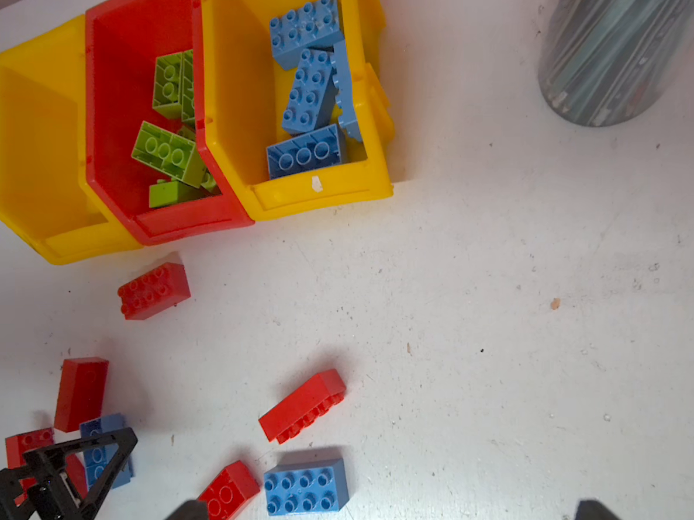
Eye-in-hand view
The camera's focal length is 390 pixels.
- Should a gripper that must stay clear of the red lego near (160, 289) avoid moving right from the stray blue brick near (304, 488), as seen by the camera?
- no
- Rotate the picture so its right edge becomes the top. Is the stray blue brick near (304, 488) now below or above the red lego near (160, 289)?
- above
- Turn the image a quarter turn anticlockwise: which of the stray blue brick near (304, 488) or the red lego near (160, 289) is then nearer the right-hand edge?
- the stray blue brick
